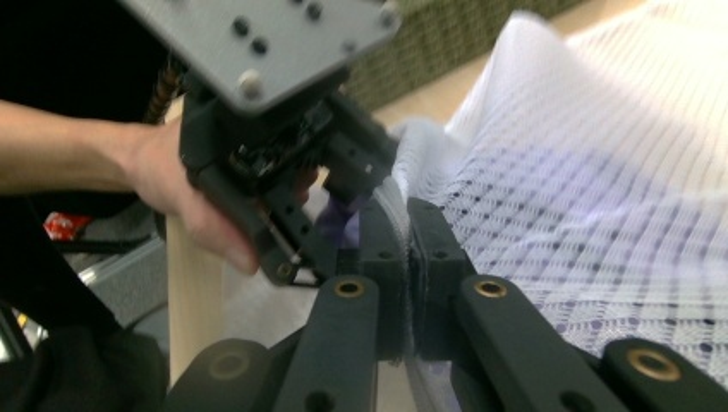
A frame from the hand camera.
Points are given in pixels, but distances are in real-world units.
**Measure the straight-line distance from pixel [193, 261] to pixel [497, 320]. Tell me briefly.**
Straight-line distance, pixel [193, 261] to pixel [497, 320]: 0.28 m.

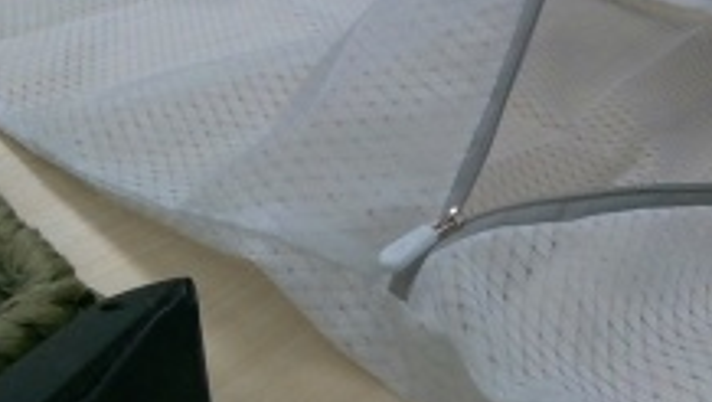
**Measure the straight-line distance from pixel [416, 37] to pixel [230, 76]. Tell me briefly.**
Straight-line distance, pixel [416, 37] to pixel [230, 76]: 0.16 m.

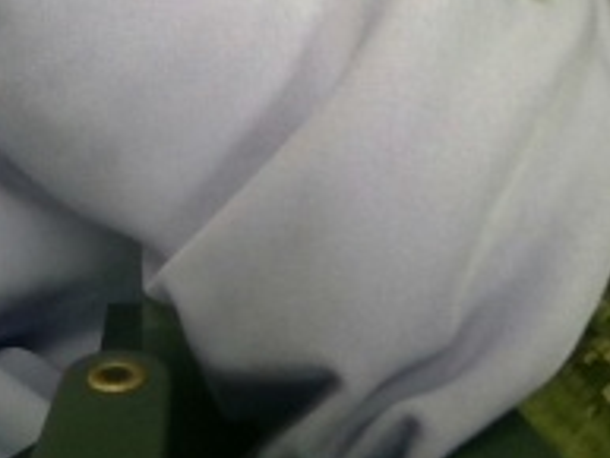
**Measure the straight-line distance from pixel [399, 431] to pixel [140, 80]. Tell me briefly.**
Straight-line distance, pixel [399, 431] to pixel [140, 80]: 0.05 m.

